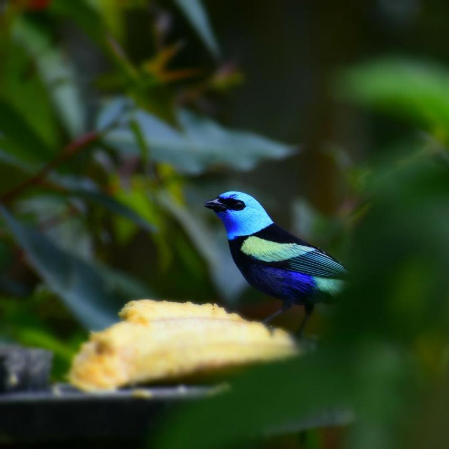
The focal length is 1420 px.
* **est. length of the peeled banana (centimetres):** 12.1
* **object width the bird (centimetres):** 4.2
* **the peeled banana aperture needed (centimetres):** 4.3
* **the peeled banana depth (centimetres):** 77.2
